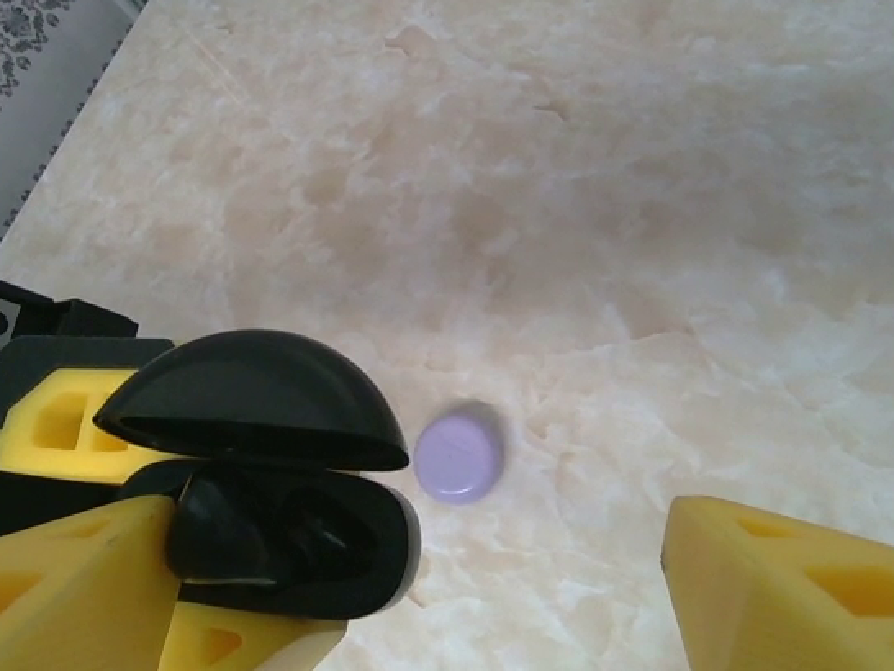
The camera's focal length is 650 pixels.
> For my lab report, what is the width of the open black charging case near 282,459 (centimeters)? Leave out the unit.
3.5
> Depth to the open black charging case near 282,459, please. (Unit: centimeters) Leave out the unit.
10.1
